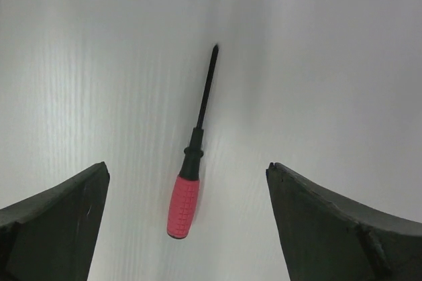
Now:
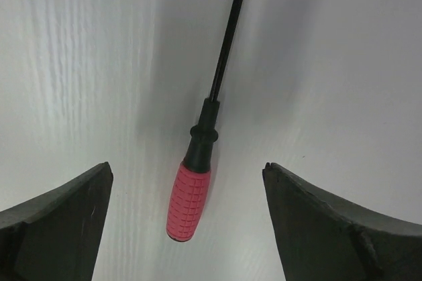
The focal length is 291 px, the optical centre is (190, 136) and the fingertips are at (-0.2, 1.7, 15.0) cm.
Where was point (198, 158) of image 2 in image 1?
[190, 169]
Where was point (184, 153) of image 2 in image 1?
[179, 168]
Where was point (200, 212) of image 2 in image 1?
[193, 212]
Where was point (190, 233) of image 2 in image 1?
[186, 230]
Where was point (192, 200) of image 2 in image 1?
[186, 201]
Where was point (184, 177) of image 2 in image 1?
[180, 184]
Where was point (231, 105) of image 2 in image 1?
[214, 135]
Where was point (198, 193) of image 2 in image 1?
[191, 196]
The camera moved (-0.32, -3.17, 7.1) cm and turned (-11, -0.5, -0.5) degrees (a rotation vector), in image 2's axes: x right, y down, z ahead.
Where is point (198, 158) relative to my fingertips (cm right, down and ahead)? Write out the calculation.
Match in image 1: (190, 169)
Lens distortion: small
Corrected for the turn = (190, 169) rotated by (11, 0.5, 0.5) degrees = (193, 113)
Parallax in y = 113 - 158 = -45 px
Pixels from centre = 113 - 136 = -23 px
Depth = (focal length × move down - pixels from centre × move ahead) / parallax = (291 × (-3.17) - (-23) × 7.1) / (-45) = (-922.47 - (-163.3)) / (-45) = -759.17 / (-45) = 16.9 cm
Right of the camera = (x - centre x) × depth / focal length = (198 - 190) × 16.9 / 291 = 0.5 cm
Down from the camera = (y - centre y) × depth / focal length = (158 - 136) × 16.9 / 291 = 1.3 cm
Offset = (right, down, depth) - fingertips = (0.5, 1.3, 16.9) - (-0.2, 1.7, 15.0) = (0.7, -0.4, 1.9) cm
Between the fingers? no
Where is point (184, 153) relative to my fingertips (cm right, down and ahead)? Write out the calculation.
Match in image 1: (179, 168)
Lens distortion: small
Corrected for the turn = (179, 168) rotated by (11, 0.5, 0.5) degrees = (182, 112)
Parallax in y = 112 - 153 = -41 px
Pixels from centre = 112 - 136 = -24 px
Depth = (focal length × move down - pixels from centre × move ahead) / parallax = (291 × (-3.17) - (-24) × 7.1) / (-41) = (-922.47 - (-170.4)) / (-41) = -752.07 / (-41) = 18.3 cm
Right of the camera = (x - centre x) × depth / focal length = (184 - 190) × 18.3 / 291 = -0.4 cm
Down from the camera = (y - centre y) × depth / focal length = (153 - 136) × 18.3 / 291 = 1.1 cm
Offset = (right, down, depth) - fingertips = (-0.4, 1.1, 18.3) - (-0.2, 1.7, 15.0) = (-0.2, -0.6, 3.3) cm
Between the fingers? no
